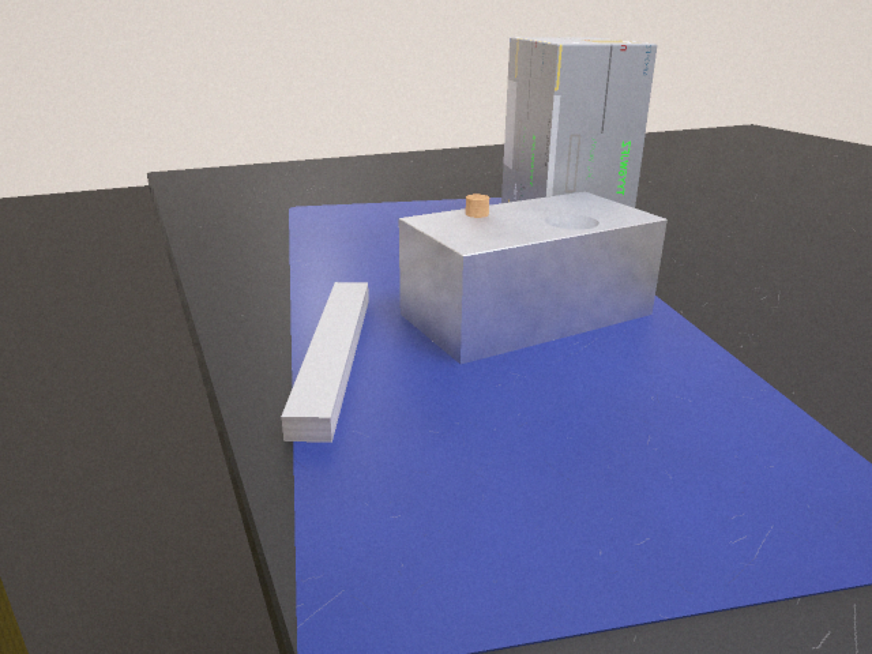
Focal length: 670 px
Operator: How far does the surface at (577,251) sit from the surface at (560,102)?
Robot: ~13.0cm
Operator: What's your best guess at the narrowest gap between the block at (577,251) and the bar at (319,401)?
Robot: ~2.4cm
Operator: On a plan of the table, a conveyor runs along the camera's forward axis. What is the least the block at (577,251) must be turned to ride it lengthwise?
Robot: ~61 deg
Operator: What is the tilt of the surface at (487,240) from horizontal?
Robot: ~0 deg
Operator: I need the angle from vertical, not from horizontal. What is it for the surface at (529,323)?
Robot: ~0 deg
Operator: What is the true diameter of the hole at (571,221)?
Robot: ~3.4cm
